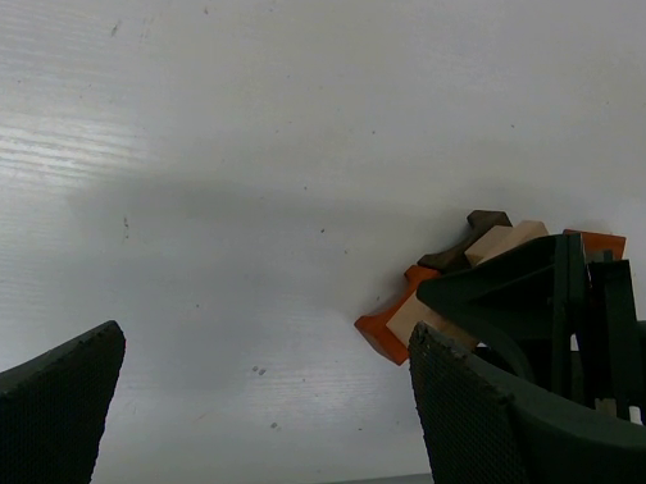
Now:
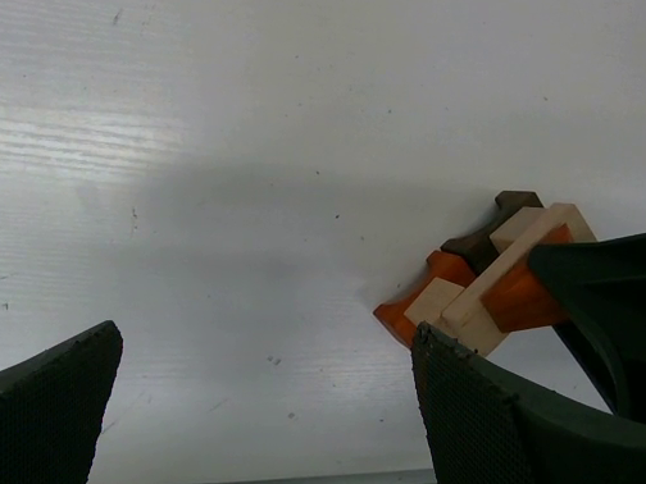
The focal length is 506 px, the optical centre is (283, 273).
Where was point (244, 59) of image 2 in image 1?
[238, 76]
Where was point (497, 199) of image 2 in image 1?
[469, 218]
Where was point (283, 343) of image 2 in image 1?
[268, 354]
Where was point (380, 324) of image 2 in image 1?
[360, 335]
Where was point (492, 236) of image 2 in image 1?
[467, 252]
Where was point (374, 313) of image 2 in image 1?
[356, 324]
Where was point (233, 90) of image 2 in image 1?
[227, 105]
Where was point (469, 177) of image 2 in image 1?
[444, 197]
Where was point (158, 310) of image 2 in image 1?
[146, 320]
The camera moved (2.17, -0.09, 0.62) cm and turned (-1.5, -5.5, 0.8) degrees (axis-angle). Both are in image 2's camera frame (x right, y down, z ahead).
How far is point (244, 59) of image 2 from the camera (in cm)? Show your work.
Match in image 1: (238, 76)
Lens distortion: small
Corrected for the turn = (238, 76) rotated by (1.5, 5.5, -0.8) degrees = (284, 62)
Shift in x = 284 − 244 = 40 px
Pixels from centre = 284 − 283 = 1 px
Depth = (focal length × move right − pixels from centre × move ahead) / shift = (506 × 2.17 − 1 × 0.62) / 40 = (1098.02 − 0.62) / 40 = 1097.4 / 40 = 27.4 cm
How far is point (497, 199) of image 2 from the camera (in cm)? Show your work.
Match in image 1: (469, 218)
Lens distortion: small
Corrected for the turn = (469, 218) rotated by (1.5, 5.5, -0.8) degrees = (526, 199)
Shift in x = 526 − 497 = 29 px
Pixels from centre = 526 − 283 = 243 px
Depth = (focal length × move right − pixels from centre × move ahead) / shift = (506 × 2.17 − 243 × 0.62) / 29 = (1098.02 − 150.66) / 29 = 947.36 / 29 = 32.7 cm
